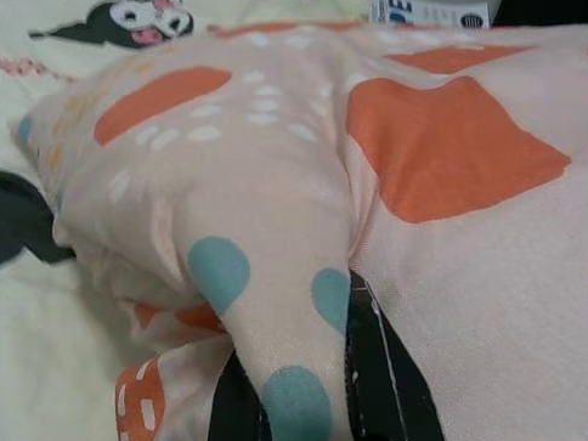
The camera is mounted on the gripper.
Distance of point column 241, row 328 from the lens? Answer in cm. Approximately 7.3 centimeters.
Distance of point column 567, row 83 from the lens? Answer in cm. Approximately 14.6 centimeters.
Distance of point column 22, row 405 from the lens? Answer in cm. Approximately 27.4 centimeters.
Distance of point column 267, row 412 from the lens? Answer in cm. Approximately 6.8 centimeters.
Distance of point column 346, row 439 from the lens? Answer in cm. Approximately 6.7 centimeters.
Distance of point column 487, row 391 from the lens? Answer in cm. Approximately 8.6 centimeters.
